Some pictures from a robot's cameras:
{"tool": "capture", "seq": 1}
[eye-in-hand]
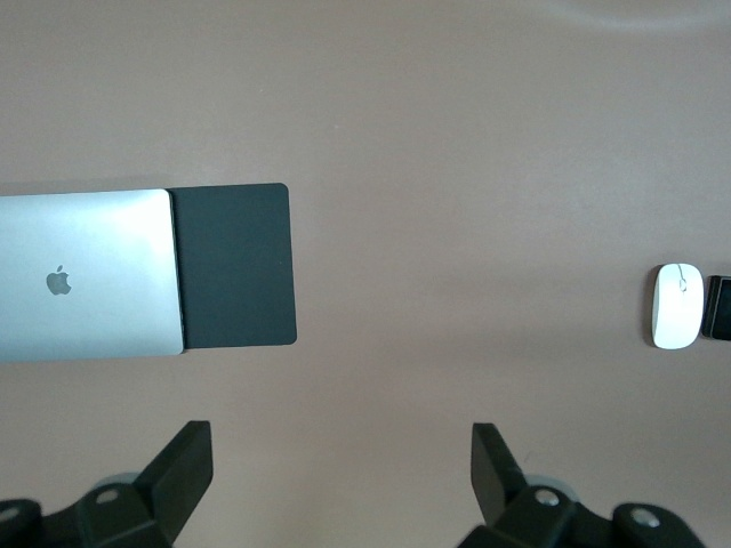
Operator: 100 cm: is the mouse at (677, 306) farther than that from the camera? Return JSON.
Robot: {"result": false}
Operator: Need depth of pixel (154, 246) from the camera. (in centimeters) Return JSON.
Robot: {"result_cm": 55.8}
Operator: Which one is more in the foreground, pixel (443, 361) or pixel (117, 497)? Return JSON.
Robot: {"result": "pixel (117, 497)"}
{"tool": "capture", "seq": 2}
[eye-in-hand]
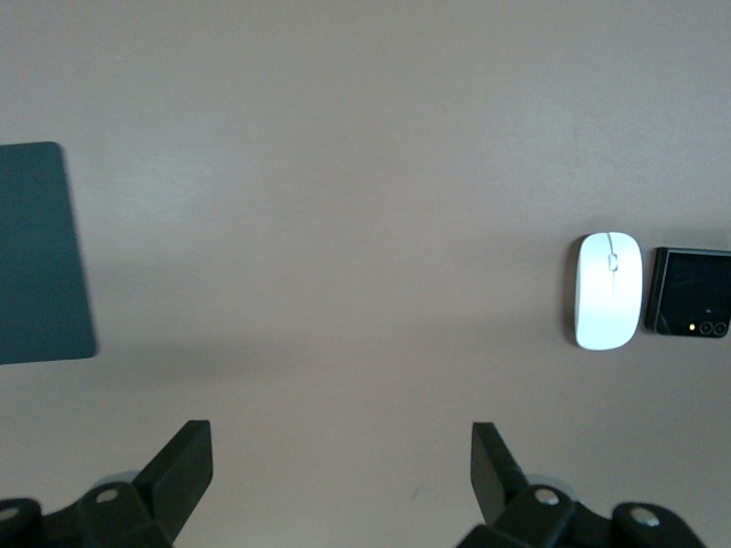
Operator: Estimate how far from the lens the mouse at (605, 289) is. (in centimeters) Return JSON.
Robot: {"result_cm": 39.8}
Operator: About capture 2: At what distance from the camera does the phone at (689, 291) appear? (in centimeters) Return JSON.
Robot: {"result_cm": 41.3}
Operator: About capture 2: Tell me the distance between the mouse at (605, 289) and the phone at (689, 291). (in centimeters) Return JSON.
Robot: {"result_cm": 8.9}
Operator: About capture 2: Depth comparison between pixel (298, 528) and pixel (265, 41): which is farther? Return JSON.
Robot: {"result": "pixel (298, 528)"}
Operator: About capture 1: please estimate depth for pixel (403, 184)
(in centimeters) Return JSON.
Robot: {"result_cm": 56.2}
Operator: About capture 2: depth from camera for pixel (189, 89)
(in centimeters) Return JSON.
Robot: {"result_cm": 39.6}
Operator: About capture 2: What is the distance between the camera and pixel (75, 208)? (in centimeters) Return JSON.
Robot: {"result_cm": 41.3}
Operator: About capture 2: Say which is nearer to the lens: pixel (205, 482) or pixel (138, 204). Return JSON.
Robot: {"result": "pixel (205, 482)"}
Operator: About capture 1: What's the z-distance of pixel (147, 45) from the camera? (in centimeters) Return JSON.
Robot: {"result_cm": 54.1}
